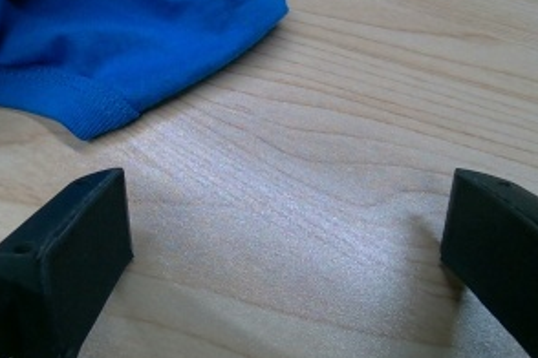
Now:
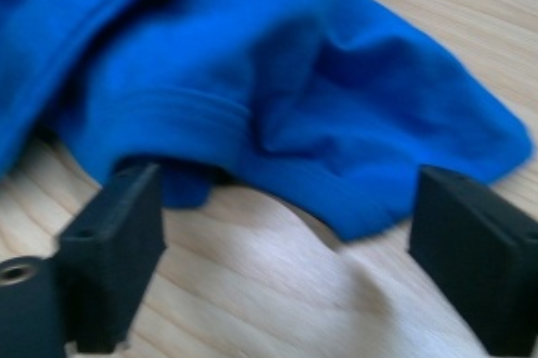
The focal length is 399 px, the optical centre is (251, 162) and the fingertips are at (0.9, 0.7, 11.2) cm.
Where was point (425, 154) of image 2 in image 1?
[173, 37]
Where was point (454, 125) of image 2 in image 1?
[197, 1]
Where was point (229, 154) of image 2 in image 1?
out of view
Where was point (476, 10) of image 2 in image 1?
out of view
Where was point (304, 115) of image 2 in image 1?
[42, 20]
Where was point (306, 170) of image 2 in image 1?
[51, 77]
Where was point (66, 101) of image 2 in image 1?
out of view
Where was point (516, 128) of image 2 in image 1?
out of view
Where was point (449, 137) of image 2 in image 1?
[194, 15]
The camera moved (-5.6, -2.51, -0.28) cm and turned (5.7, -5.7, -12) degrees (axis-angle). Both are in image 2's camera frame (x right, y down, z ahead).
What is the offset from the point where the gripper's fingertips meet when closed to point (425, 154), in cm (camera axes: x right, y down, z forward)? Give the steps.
In image 1: (173, 37)
Lens distortion: small
Corrected for the turn = (173, 37) rotated by (-5.7, 5.7, 12) degrees = (237, 72)
Disparity in x = 237 − 425 = -188 px
Pixels from centre = 237 − 251 = -14 px
Depth = (focal length × move right − pixels from centre × move ahead) / disparity = (399 × (-5.6) − (-14) × (-0.28)) / (-188) = (-2234.4 − 3.92) / (-188) = -2238.32 / (-188) = 11.9 cm
Right of the camera = (x − centre x) × depth / focal length = (425 − 251) × 11.9 / 399 = 5.2 cm
Down from the camera = (y − centre y) × depth / focal length = (154 − 162) × 11.9 / 399 = -0.2 cm
From the fingertips = (right, down, depth) − fingertips = (5.2, -0.2, 11.9) − (0.9, 0.7, 11.2) = (4.3, -0.9, 0.7) cm
Between the fingers? maybe
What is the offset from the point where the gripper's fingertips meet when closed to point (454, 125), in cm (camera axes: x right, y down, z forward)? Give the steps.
In image 1: (197, 1)
Lens distortion: small
Corrected for the turn = (197, 1) rotated by (-5.7, 5.7, 12) degrees = (267, 43)
Disparity in x = 267 − 454 = -187 px
Pixels from centre = 267 − 251 = 16 px
Depth = (focal length × move right − pixels from centre × move ahead) / disparity = (399 × (-5.6) − 16 × (-0.28)) / (-187) = (-2234.4 − (-4.48)) / (-187) = -2229.92 / (-187) = 11.9 cm
Right of the camera = (x − centre x) × depth / focal length = (454 − 251) × 11.9 / 399 = 6.1 cm
Down from the camera = (y − centre y) × depth / focal length = (125 − 162) × 11.9 / 399 = -1.1 cm
From the fingertips = (right, down, depth) − fingertips = (6.1, -1.1, 11.9) − (0.9, 0.7, 11.2) = (5.2, -1.8, 0.7) cm
Between the fingers? no
